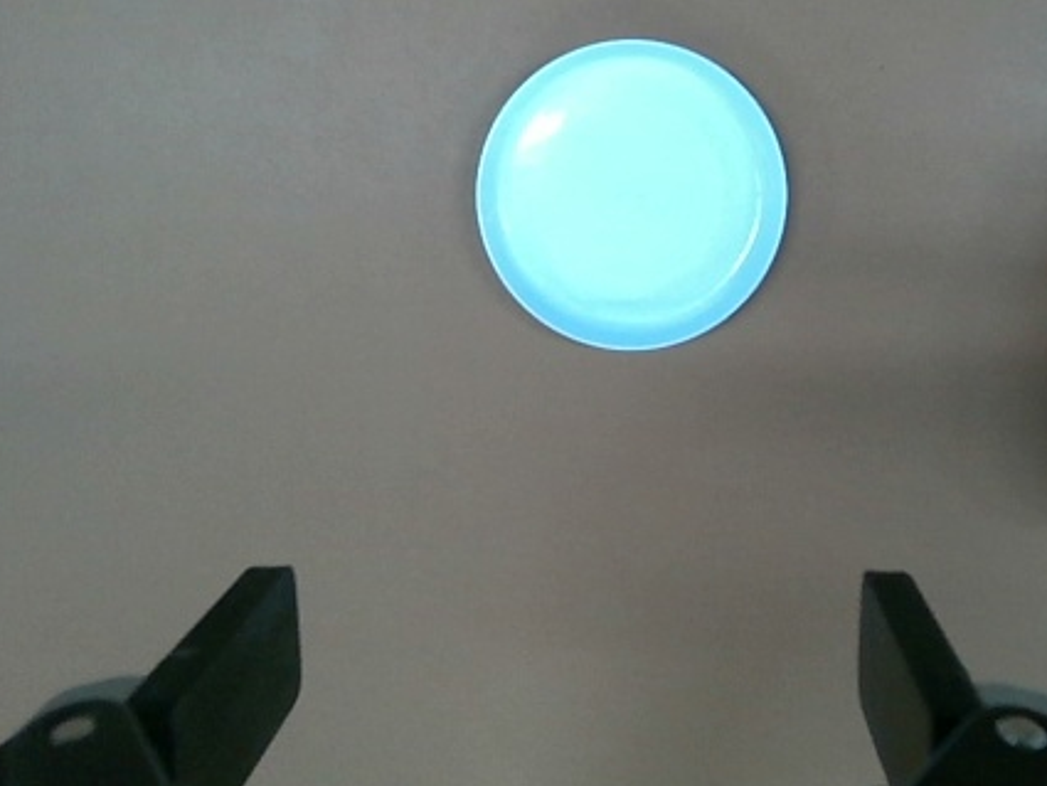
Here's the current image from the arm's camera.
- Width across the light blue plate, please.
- 18.6 cm
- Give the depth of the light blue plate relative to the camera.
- 58.7 cm
